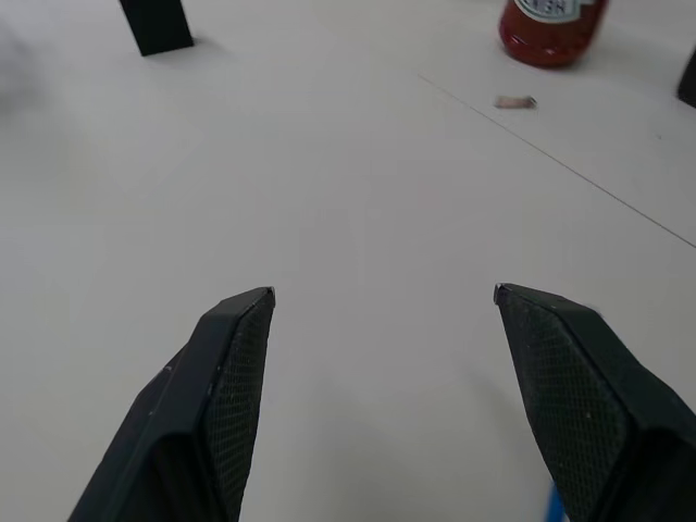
| depth to the point at <604, 410> | 61 mm |
| the point at <571, 413> camera distance | 69 mm |
| greater camera distance (the point at <534, 138>, the point at <112, 455>) | the point at <534, 138> |
| the point at <576, 369> camera distance | 68 mm |
| proximity winner the point at <122, 431> vs the point at <516, 16> | the point at <122, 431> |
| Euclidean distance the point at <122, 431> to the point at <571, 413> | 69 mm |
